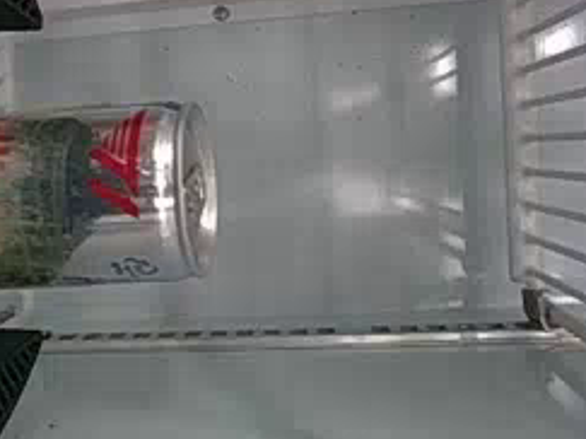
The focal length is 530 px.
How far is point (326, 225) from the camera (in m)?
0.30
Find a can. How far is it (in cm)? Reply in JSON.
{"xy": [54, 196], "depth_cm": 13.6}
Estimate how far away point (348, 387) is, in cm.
22.3
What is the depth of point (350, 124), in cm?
29.5
